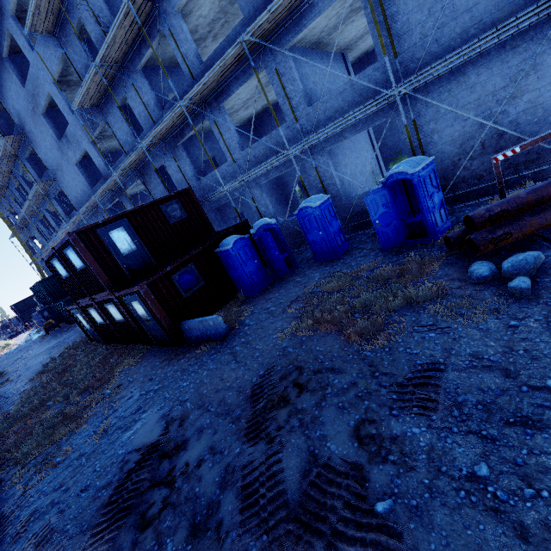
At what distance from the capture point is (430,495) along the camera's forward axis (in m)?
3.01

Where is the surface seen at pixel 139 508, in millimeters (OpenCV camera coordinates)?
(-2296, 3943, 4664)

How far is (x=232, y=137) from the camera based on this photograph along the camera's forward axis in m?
13.6

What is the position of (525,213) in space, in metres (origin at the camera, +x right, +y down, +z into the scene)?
(5.43, -1.34, 5.98)

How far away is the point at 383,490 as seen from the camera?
3246 mm

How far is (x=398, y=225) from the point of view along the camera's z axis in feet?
28.2

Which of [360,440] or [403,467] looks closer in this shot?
[403,467]

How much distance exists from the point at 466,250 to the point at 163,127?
47.4ft

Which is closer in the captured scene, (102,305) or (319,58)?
(102,305)

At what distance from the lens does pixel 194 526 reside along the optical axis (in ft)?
13.4

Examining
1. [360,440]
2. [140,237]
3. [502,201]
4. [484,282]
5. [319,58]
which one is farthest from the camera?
[319,58]

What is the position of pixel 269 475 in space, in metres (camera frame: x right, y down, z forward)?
(-0.08, 2.92, 4.02)

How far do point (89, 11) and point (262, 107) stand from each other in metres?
10.1

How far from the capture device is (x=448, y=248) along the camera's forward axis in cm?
700

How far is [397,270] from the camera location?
7.43 m

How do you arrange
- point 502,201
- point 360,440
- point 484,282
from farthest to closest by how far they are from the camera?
1. point 502,201
2. point 484,282
3. point 360,440

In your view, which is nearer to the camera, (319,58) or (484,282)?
(484,282)

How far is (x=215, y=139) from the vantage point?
1853cm

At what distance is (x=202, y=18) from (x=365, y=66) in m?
11.3

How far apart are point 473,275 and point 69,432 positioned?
1120 cm

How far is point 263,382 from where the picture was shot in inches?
235

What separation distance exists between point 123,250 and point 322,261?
8.07 m

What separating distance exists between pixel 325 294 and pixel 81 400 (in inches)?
364
